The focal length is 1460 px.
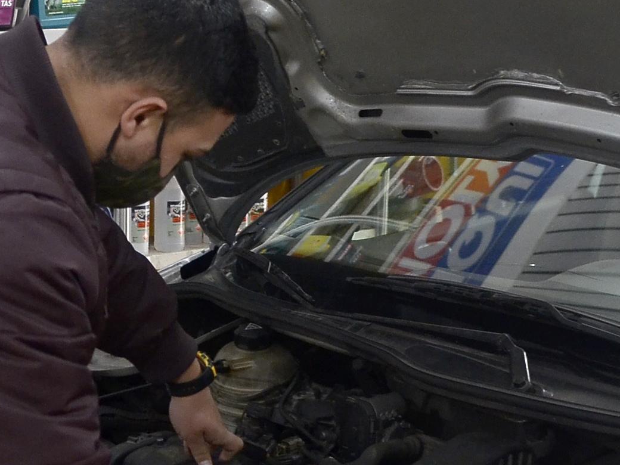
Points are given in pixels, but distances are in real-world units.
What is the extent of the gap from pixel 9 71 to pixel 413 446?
3.47 feet

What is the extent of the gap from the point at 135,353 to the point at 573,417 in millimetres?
703

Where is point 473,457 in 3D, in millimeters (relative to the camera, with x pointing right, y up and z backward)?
(262, -362, -2351)

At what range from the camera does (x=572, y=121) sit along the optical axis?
2.30 m

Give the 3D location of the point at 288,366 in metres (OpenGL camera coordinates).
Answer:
(-0.04, -0.26, -2.80)

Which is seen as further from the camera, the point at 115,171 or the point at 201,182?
the point at 201,182

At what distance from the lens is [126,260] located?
231cm

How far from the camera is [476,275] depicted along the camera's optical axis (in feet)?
8.84

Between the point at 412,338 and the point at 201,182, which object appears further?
the point at 201,182

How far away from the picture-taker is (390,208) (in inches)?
118

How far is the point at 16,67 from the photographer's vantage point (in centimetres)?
178

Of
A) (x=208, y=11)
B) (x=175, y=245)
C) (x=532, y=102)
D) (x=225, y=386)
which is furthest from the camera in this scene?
(x=175, y=245)

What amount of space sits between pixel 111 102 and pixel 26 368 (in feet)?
1.23

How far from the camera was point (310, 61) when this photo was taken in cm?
257

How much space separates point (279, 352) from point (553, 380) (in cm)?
62

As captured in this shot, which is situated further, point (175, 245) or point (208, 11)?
point (175, 245)

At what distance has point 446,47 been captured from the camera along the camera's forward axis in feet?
7.85

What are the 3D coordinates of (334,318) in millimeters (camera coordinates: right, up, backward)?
(43, -157, -2670)

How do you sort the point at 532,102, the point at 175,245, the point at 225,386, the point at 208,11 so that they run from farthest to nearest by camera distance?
the point at 175,245, the point at 225,386, the point at 532,102, the point at 208,11

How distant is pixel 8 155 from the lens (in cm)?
165

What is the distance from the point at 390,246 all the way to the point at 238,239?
400 millimetres

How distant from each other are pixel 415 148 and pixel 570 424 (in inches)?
23.1

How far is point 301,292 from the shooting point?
2822 mm
